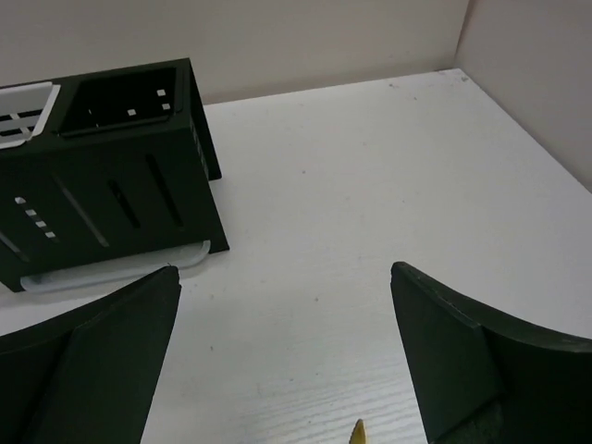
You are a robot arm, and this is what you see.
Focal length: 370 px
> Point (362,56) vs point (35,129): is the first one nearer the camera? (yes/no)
no
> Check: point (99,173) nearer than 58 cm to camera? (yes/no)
yes
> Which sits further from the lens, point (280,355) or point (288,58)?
Point (288,58) lies farther out.
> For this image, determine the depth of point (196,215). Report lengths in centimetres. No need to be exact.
About 29 cm.
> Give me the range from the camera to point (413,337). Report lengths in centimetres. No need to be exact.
Roughly 12 cm from the viewpoint.
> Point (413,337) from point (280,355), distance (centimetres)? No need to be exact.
It comes to 16 cm.
